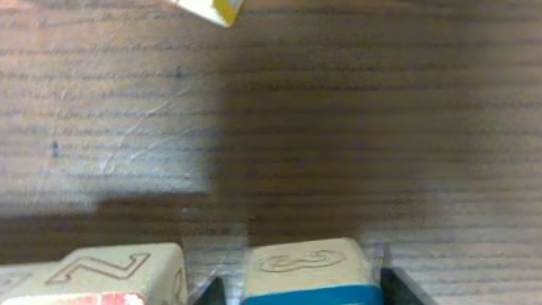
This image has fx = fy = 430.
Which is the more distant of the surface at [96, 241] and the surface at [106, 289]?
the surface at [96, 241]
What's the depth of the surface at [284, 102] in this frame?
11.1 centimeters
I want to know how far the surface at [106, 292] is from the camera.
8.8 centimeters
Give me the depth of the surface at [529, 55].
10.6 centimeters
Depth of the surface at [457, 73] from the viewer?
10.7 centimeters
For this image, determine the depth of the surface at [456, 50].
10.7 centimeters
